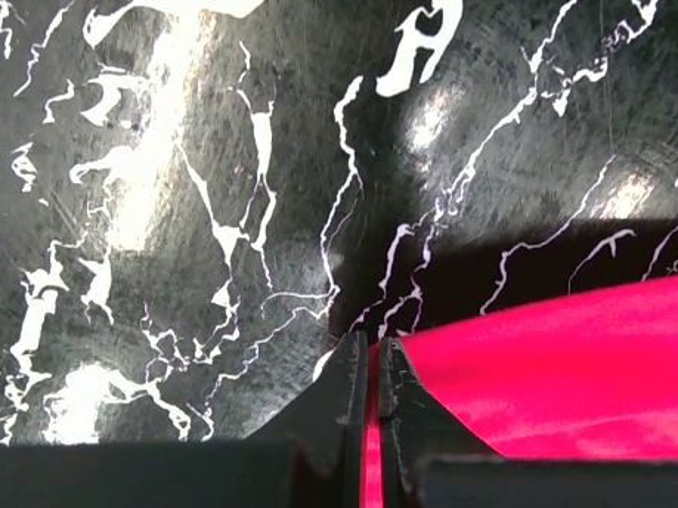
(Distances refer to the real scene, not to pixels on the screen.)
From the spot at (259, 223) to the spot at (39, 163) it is 0.06 m.
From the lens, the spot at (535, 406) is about 0.17 m away.
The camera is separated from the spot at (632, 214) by 0.17 m.
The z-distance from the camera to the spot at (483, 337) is 0.16 m.
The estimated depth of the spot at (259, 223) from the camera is 0.17 m.
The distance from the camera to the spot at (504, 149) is 0.16 m.
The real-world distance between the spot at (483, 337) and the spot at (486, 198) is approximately 0.04 m.
